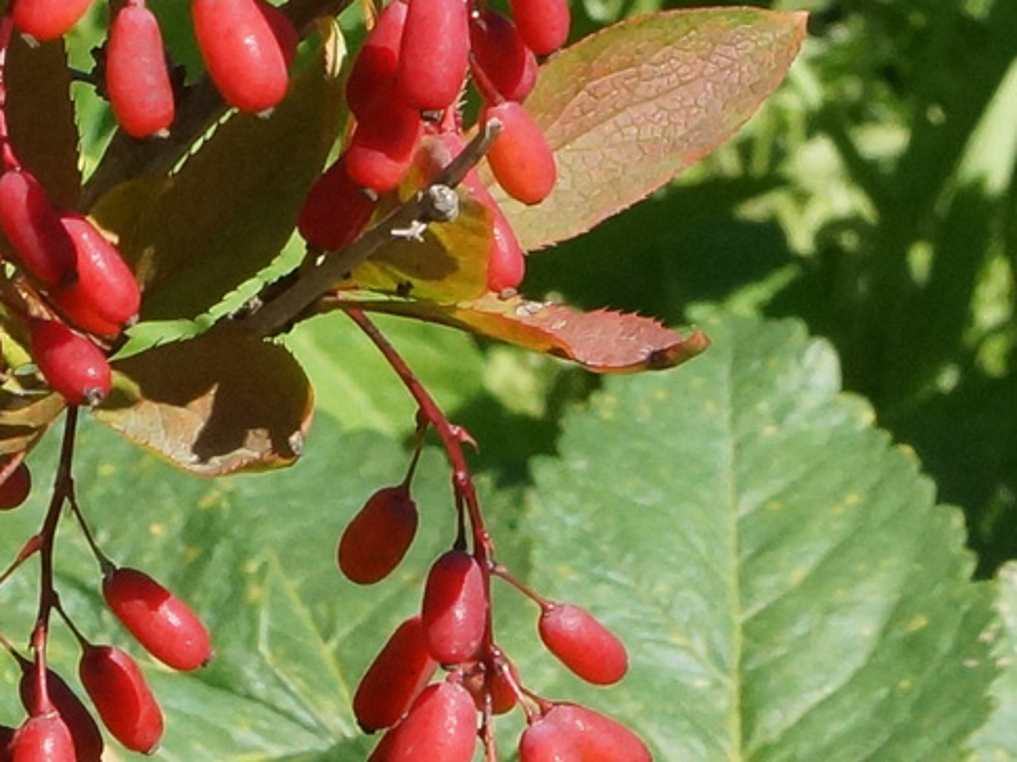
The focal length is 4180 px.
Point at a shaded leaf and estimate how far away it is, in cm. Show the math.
Location: (649, 107)
Edge pixels: (507, 216), (802, 11)
Apparent span = √((802 − 507)² + (216 − 11)²) = 359 px
True span ≈ 3.0 cm
Distance from the camera = focal length × true span ÷ apparent span = 4180 × 3.0 ÷ 359 = 34.9 cm
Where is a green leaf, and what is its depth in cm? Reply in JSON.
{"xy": [769, 673], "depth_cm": 52.9}
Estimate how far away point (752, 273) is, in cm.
77.1
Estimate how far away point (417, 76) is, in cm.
31.8
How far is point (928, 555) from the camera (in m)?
0.536
